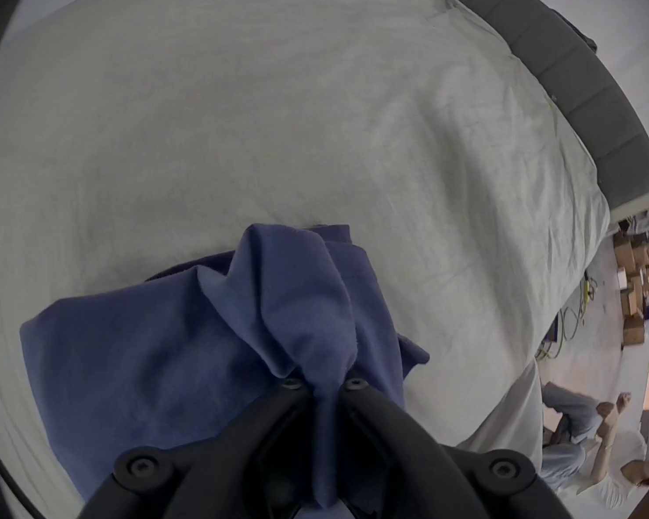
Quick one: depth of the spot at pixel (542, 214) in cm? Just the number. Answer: 29.0
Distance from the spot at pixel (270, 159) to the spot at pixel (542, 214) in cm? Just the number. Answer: 40.1
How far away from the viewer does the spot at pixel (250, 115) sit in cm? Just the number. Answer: 17.1
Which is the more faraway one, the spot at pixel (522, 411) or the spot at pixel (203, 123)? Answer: spot at pixel (522, 411)
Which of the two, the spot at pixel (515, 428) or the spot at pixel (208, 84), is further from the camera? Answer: spot at pixel (515, 428)
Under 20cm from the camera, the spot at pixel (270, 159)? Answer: Yes
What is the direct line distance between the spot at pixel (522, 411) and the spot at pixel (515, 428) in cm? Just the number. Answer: 2.8
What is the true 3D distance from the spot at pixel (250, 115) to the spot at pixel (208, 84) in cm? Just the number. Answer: 5.7
